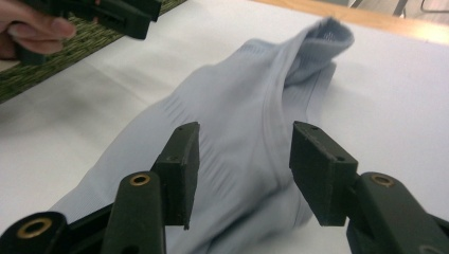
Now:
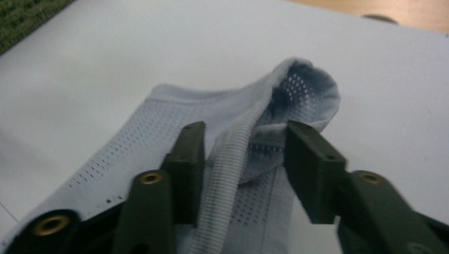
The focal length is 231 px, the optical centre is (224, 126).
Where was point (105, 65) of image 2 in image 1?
[200, 41]
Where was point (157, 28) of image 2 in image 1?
[234, 24]
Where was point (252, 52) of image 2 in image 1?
hidden
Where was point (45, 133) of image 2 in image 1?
[165, 71]
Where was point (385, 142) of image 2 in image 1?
[381, 87]
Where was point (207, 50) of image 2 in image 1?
[268, 38]
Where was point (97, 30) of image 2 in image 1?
[193, 23]
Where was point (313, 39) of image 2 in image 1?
hidden
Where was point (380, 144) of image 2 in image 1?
[378, 88]
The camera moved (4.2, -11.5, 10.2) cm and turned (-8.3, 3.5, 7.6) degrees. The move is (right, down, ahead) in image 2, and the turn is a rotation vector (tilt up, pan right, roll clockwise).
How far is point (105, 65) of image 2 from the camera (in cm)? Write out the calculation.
In image 1: (200, 41)
Lens distortion: small
Corrected for the turn = (200, 41) rotated by (8.3, -3.5, -7.6) degrees = (169, 5)
Shift in x = 169 − 105 = 64 px
Pixels from centre = 169 − 224 = -55 px
Depth = (focal length × move right − pixels from centre × move ahead) / shift = (231 × 4.2 − (-55) × 10.2) / 64 = (970.2 − (-561)) / 64 = 1531.2 / 64 = 23.9 cm
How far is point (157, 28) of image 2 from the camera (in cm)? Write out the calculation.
In image 1: (234, 24)
Lens distortion: small
Corrected for the turn = (234, 24) rotated by (8.3, -3.5, -7.6) degrees = (203, -19)
Shift in y = -19 − 28 = -47 px
Pixels from centre = -19 − 126 = -145 px
Depth = (focal length × move down − pixels from centre × move ahead) / shift = (231 × (-11.5) − (-145) × 10.2) / (-47) = (-2656.5 − (-1479)) / (-47) = -1177.5 / (-47) = 25.1 cm
